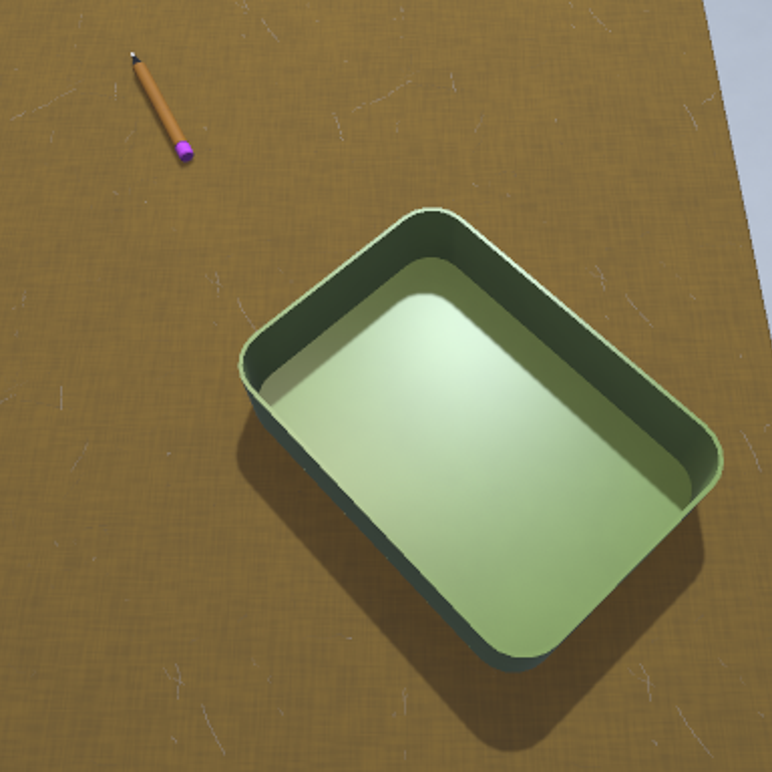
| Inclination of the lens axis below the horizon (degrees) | 65° |
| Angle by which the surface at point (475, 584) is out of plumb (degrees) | 90° |
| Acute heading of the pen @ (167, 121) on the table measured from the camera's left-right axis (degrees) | 63° |
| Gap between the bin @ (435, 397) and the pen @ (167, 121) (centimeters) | 16.2 centimeters |
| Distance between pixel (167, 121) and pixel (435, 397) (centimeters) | 27.3 centimeters |
